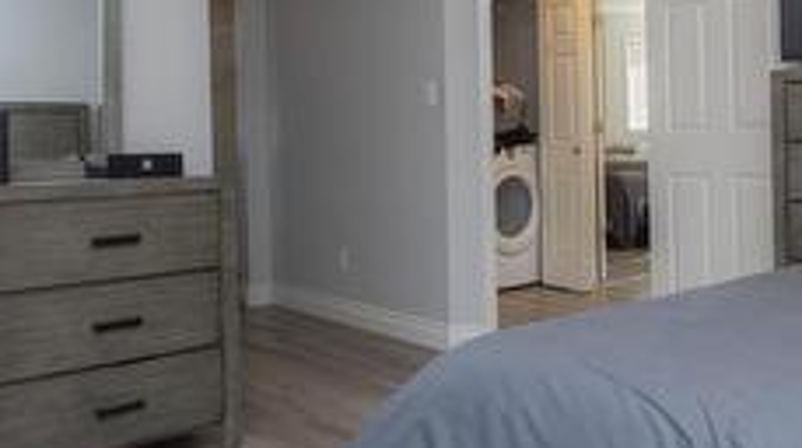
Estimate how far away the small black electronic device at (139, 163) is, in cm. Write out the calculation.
Endpoints: (105, 165), (184, 164)
Physical span ~ 25.0 cm
Span in the image = sqrt((184 - 105)**2 + (165 - 164)**2) = 79 px
Focal length ~ 850 px
Distance from the camera = focal length * physical span / span in the image = 850 * 25.0 / 79 = 269.0 cm
